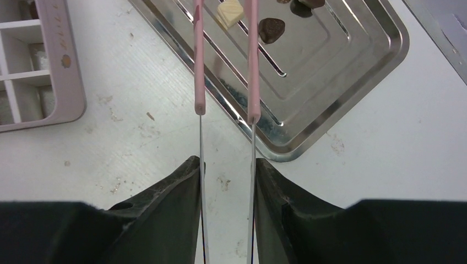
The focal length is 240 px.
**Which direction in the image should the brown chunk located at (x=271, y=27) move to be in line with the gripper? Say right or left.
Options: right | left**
left

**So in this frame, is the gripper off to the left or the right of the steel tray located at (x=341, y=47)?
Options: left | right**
left

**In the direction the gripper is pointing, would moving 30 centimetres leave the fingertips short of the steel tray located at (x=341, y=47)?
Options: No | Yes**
No

